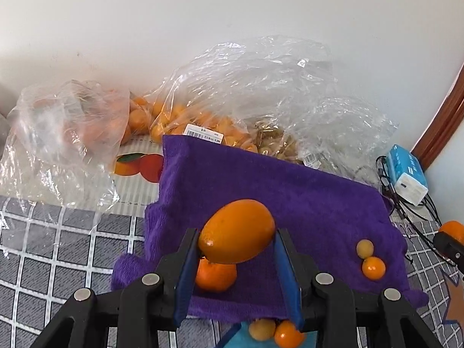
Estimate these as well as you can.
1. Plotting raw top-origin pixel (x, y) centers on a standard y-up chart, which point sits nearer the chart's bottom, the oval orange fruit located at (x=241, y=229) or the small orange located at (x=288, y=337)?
The oval orange fruit
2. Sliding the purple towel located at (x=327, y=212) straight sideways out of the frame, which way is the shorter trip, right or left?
Right
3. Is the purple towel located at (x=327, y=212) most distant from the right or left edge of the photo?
Left
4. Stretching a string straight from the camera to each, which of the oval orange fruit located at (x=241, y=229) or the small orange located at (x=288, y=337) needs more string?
The small orange
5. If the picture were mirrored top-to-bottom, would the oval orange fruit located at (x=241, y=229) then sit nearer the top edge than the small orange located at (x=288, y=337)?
No
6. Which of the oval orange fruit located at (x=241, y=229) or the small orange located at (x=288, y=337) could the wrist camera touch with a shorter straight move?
The oval orange fruit
